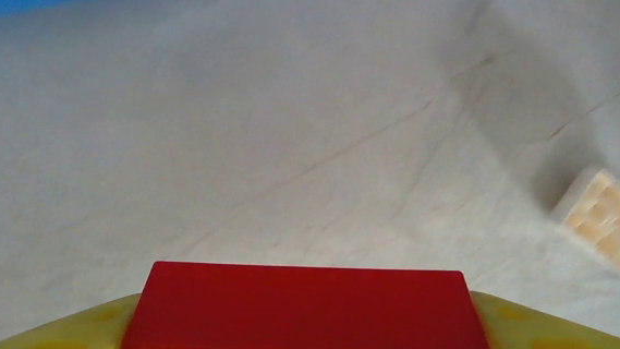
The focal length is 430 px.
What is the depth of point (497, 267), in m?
0.223
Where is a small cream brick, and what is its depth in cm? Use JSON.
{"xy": [606, 219], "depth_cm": 20.2}
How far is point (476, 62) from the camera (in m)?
0.195
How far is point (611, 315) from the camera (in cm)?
24.7
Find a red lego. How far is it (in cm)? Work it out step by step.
Position in the image: (226, 341)
Edge pixels: (123, 340), (485, 340)
Span in pixels = 485 - 123 = 362 px
True span ≈ 6.3 cm
Distance from the camera = focal length * true span / span in pixels = 430 * 6.3 / 362 = 7.5 cm
